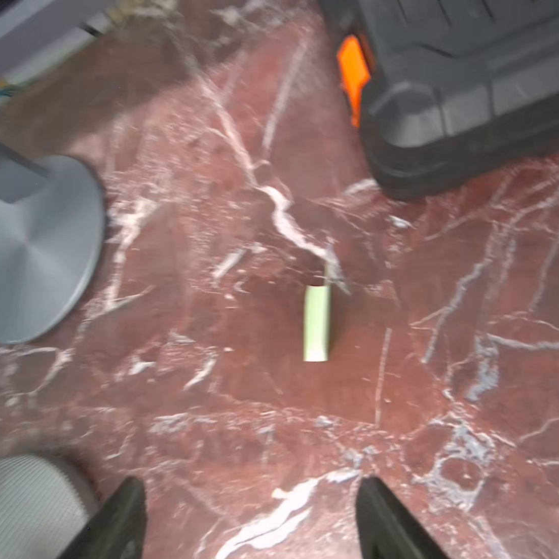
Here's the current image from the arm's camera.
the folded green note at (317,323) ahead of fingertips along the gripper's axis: 14 centimeters
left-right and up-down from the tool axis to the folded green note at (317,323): right by 4 centimeters, down by 3 centimeters
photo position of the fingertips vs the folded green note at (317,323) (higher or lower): lower
